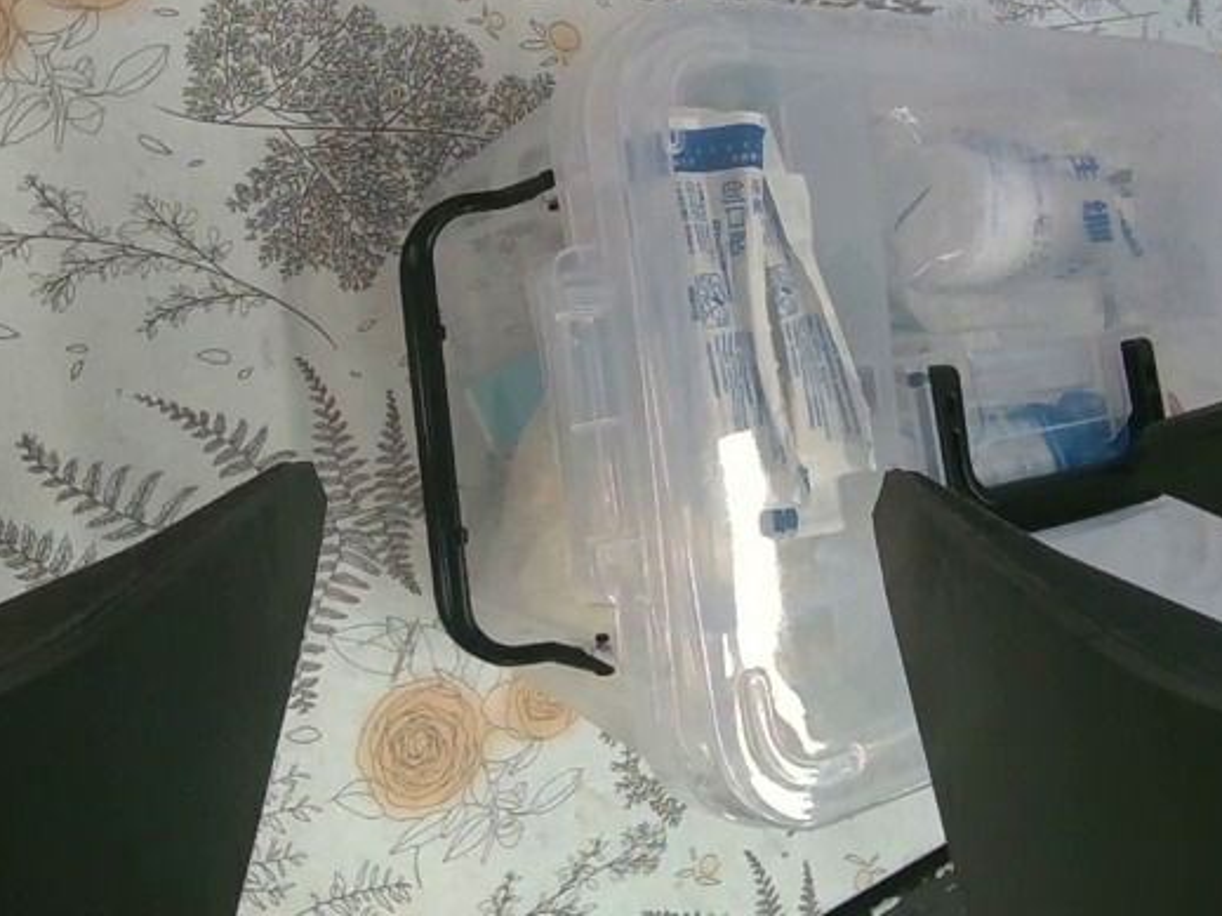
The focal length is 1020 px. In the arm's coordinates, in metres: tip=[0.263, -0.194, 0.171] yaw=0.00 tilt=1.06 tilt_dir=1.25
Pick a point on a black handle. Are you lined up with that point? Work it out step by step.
Black handle: pixel (1046, 502)
Going straight down, the gripper lands at: (325, 474)
Offset right in the image ≈ 0.129 m
Offset up in the image ≈ -0.005 m
Image right, in the arm's axes = (cos(yaw), sin(yaw)) = (cos(0.00), sin(0.00)) = (1.000, 0.000)
Image up, in the arm's axes = (-sin(yaw), cos(yaw)) = (0.000, 1.000)
Move = offset right · image right + offset up · image up = 0.129 · (1.000, 0.000) + (-0.005) · (0.000, 1.000) = (0.129, -0.005) m
Goal = tip + move = (0.263, -0.194) + (0.129, -0.005) = (0.392, -0.199) m
Length of the move = √(0.129² + (-0.005)²) = 0.129 m
Lined up (within 0.02 m)? 0.129 ≥ 0.02, so no
